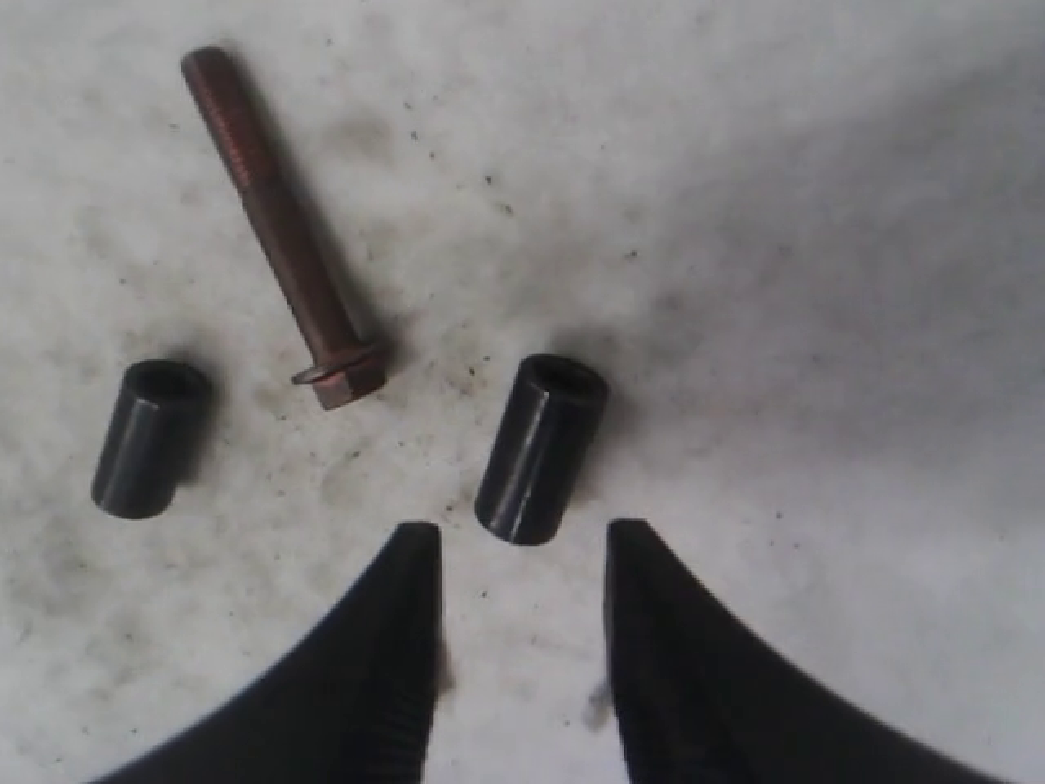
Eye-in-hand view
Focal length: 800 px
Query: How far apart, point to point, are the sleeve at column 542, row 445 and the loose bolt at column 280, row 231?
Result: 6.7 centimetres
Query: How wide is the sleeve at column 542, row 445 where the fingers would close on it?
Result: 1.7 centimetres
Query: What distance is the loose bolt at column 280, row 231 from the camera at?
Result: 15.8 centimetres
